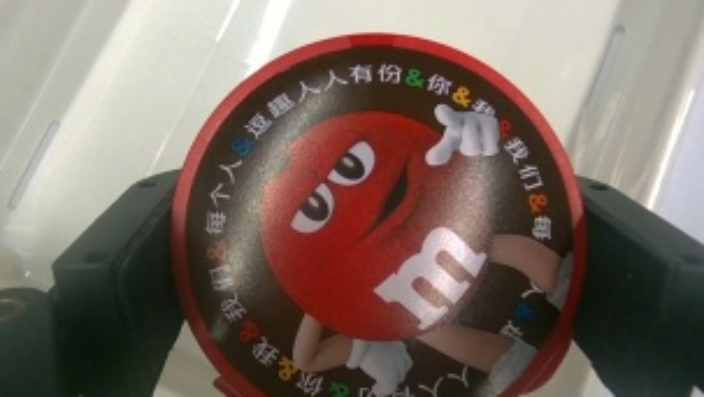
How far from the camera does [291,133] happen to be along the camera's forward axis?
0.09 metres

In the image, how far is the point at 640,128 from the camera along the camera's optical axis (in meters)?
0.16

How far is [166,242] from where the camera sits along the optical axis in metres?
0.08

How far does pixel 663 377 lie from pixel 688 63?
0.11m

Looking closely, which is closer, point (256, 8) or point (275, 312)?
point (275, 312)

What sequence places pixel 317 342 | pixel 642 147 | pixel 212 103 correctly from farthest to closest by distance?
pixel 212 103 > pixel 642 147 > pixel 317 342

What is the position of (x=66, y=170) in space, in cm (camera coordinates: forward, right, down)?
(17.8, -10.3, -1.0)

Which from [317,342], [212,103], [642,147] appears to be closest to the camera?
[317,342]

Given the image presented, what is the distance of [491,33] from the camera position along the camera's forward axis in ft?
0.63

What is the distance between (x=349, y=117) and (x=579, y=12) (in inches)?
5.85

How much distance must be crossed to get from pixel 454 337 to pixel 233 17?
15.3 cm

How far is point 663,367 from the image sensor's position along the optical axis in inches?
2.95

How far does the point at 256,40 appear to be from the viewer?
0.19 m

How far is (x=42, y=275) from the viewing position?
170 millimetres

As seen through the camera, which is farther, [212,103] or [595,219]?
[212,103]

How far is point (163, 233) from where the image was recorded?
0.08 meters

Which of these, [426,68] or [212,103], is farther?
[212,103]

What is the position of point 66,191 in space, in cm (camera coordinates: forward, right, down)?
(17.6, -10.2, -0.2)

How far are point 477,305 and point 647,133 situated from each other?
0.11 metres

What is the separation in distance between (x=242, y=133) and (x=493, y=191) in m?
0.04

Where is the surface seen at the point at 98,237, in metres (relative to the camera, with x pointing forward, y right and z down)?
(0.076, -0.039, 0.006)

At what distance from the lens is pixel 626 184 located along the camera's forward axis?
15.9 centimetres

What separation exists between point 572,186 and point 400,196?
0.096 feet
